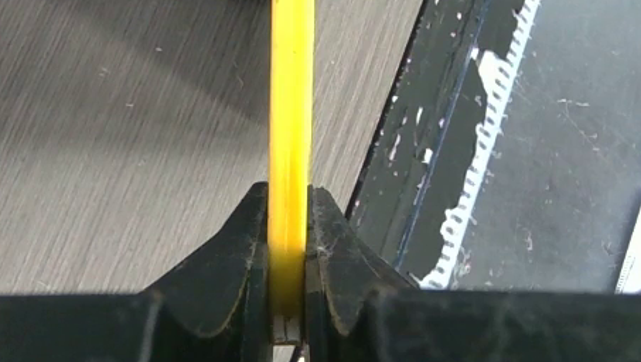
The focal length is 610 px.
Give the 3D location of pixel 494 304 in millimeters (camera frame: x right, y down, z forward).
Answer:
(10, 7, 36)

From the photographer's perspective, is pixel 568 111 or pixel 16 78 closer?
pixel 16 78

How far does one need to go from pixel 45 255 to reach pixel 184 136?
0.096 m

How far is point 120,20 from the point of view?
0.312m

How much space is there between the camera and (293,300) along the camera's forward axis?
8.0 centimetres

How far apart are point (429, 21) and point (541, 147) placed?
0.192 meters

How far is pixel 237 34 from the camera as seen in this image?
1.174 feet

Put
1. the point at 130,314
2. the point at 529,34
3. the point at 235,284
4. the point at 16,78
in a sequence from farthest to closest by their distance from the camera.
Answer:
1. the point at 529,34
2. the point at 16,78
3. the point at 235,284
4. the point at 130,314

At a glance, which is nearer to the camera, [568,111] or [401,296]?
[401,296]

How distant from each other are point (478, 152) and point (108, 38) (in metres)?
0.325

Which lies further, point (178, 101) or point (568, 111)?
point (568, 111)

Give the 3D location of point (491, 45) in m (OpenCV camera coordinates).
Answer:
(0.143, -0.114, 0.511)

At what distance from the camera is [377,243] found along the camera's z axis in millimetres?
458

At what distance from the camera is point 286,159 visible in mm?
101

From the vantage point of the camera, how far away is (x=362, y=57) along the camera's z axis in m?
0.424

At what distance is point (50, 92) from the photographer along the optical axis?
0.296 metres

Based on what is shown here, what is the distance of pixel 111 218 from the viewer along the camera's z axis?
32.7cm

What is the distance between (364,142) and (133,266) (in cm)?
18.2

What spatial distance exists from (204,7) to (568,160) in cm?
41.7

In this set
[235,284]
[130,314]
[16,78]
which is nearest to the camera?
[130,314]

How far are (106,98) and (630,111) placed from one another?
58.3cm

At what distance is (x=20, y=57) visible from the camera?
28.4cm

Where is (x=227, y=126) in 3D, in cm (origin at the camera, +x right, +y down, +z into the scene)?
(-5.6, -3.3, 36.3)
